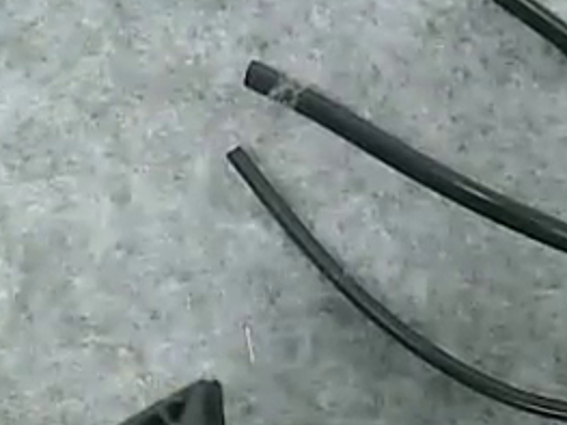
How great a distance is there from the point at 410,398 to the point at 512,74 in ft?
0.232

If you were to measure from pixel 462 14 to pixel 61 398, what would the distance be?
0.111 metres

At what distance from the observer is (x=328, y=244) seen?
18.3 cm

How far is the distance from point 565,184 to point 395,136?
0.035 m

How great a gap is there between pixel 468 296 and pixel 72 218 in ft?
0.247

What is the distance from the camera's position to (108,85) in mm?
190

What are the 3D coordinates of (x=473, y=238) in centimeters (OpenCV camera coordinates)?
(3.7, 0.5, 18.6)

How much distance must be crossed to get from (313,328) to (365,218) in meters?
0.024

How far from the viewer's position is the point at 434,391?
0.175m

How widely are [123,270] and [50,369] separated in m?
0.022

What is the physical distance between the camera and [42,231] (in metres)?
0.179

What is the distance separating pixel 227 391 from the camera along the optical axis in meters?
0.171

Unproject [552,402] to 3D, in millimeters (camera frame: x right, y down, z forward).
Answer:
(49, 34, 174)

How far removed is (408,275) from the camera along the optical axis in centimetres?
18.2

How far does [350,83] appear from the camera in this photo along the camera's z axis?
0.195m

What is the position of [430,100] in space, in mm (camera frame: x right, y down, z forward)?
(29, -22, 195)

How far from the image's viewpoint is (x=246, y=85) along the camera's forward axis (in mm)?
192

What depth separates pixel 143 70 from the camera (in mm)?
192
